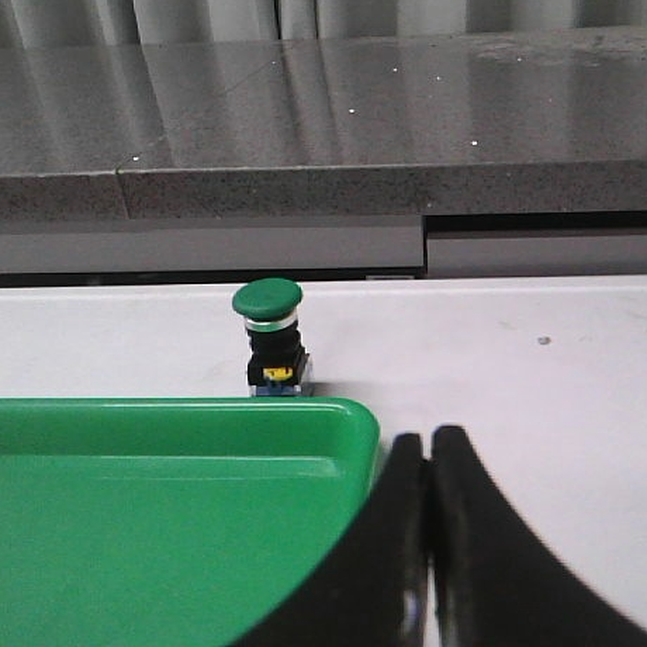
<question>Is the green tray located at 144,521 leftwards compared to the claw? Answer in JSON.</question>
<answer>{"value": true}</answer>
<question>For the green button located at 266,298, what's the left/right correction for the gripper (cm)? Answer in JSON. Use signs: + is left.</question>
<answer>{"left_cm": 9.0}</answer>
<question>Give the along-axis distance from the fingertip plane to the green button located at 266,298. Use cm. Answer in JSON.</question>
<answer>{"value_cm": 25.3}</answer>
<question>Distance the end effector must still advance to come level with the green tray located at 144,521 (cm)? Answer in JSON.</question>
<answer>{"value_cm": 18.1}</answer>
